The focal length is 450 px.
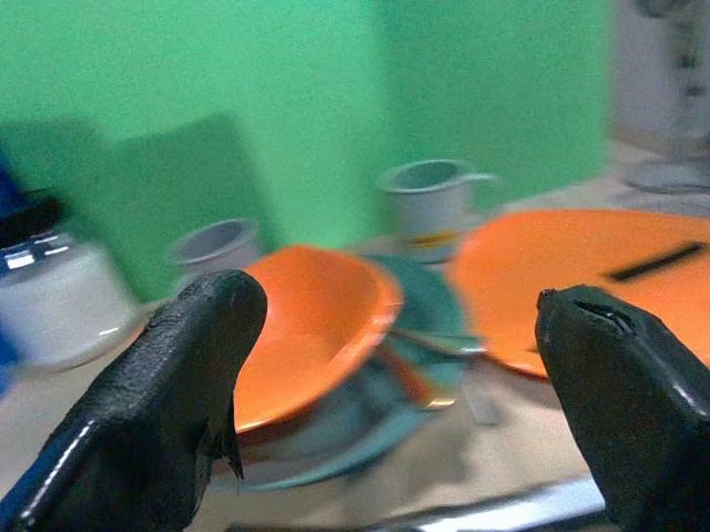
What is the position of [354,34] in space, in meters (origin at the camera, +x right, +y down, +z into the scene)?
(-0.004, -0.219, 0.425)

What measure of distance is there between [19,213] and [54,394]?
0.167m

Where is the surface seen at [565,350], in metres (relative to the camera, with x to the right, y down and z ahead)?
(0.041, 0.017, 0.089)

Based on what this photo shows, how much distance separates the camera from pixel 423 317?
12.93 inches

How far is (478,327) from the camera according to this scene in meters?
0.327

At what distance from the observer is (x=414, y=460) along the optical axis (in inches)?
10.14

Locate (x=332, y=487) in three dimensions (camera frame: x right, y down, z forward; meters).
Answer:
(-0.015, 0.125, 0.254)

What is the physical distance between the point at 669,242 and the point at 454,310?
202mm

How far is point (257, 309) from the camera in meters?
0.098

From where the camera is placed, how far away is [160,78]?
1.385 ft

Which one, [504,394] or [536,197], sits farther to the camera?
[536,197]

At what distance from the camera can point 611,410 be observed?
0.243 feet

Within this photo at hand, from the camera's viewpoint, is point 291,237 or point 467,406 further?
point 291,237

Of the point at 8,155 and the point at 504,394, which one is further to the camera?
the point at 8,155

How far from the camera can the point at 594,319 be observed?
0.080m

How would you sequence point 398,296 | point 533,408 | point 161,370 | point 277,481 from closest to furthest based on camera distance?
1. point 161,370
2. point 277,481
3. point 533,408
4. point 398,296

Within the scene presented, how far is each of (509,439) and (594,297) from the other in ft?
0.646

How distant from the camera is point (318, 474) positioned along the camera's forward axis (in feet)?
0.755

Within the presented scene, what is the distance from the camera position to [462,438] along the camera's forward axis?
26.3cm

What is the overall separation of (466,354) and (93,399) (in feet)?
0.772

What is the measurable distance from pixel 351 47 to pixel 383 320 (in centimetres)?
28.9

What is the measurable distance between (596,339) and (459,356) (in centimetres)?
19.8

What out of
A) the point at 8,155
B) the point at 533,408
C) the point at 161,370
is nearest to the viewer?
the point at 161,370
